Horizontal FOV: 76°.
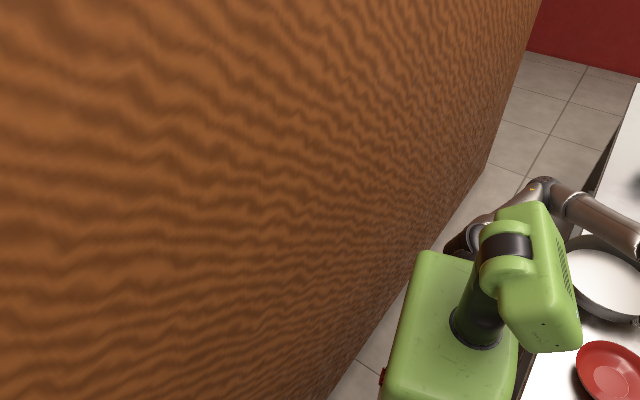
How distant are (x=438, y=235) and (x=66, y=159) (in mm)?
2301

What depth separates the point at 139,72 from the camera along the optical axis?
17.79 inches

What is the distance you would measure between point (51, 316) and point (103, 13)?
1.140ft

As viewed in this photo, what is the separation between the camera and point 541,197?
997mm

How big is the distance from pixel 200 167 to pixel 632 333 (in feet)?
3.917

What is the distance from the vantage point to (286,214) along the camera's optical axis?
85.1 centimetres

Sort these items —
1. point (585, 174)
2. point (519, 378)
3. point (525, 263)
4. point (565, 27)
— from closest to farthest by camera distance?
point (525, 263) → point (519, 378) → point (585, 174) → point (565, 27)

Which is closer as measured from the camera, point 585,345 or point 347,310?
point 585,345

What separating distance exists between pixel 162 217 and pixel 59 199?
0.147 m

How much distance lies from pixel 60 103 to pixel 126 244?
20.5 cm

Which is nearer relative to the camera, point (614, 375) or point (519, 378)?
point (614, 375)

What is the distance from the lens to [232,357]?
0.916 meters

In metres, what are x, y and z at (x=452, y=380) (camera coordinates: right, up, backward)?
(0.190, -0.259, -0.592)

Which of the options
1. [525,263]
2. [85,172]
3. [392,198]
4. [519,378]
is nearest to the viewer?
[85,172]

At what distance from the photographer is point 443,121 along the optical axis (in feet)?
5.056

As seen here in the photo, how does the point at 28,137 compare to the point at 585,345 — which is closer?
the point at 28,137

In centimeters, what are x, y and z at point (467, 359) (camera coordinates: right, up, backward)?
(21.9, -23.7, -61.3)

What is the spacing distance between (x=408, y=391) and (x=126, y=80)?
54.2 centimetres

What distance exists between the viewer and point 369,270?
1.547 meters

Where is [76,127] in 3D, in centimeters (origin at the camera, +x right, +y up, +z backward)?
(-24.8, 7.4, -42.0)

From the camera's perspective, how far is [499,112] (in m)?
2.477

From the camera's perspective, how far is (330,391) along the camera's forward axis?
1838 millimetres

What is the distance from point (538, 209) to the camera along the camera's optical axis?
0.543m
